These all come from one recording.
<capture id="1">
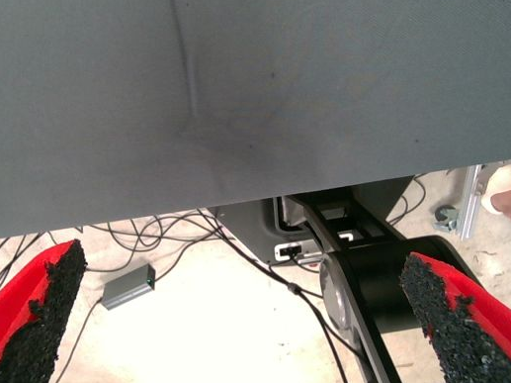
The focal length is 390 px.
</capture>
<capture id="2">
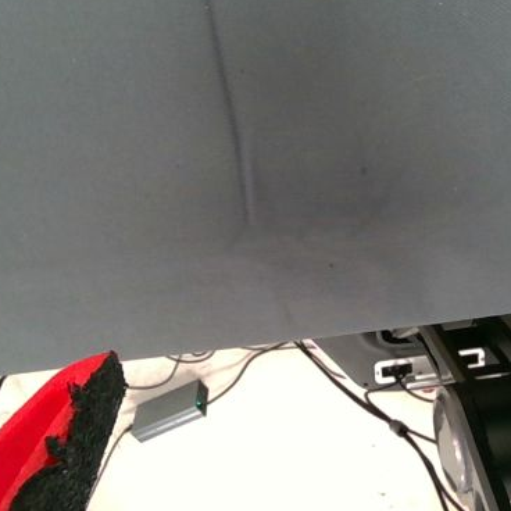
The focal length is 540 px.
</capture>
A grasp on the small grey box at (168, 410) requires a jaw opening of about 0.10 metres.
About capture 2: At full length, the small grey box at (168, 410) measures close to 0.22 metres.
